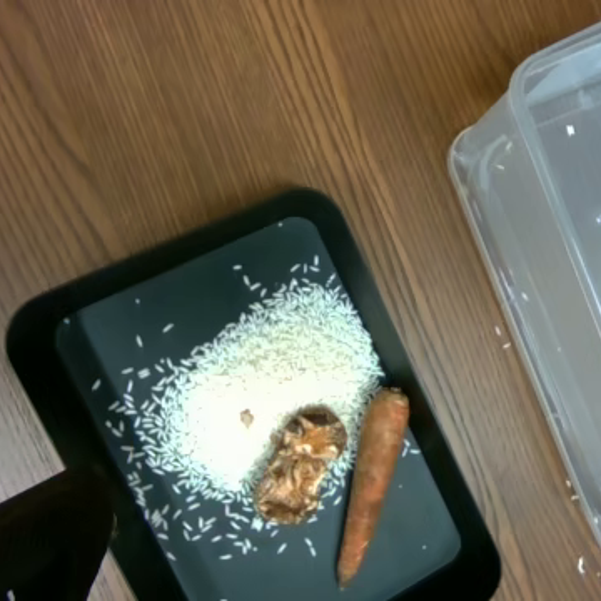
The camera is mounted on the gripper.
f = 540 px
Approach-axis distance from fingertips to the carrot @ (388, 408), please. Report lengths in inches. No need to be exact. 8 in
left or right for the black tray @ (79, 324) left
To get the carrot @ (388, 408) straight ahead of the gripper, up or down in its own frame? down
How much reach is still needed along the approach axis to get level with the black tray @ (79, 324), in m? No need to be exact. 0.20 m
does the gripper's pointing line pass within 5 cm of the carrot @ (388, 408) no
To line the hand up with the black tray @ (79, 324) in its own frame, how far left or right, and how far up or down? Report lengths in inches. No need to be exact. 7 in to the left, 3 in down
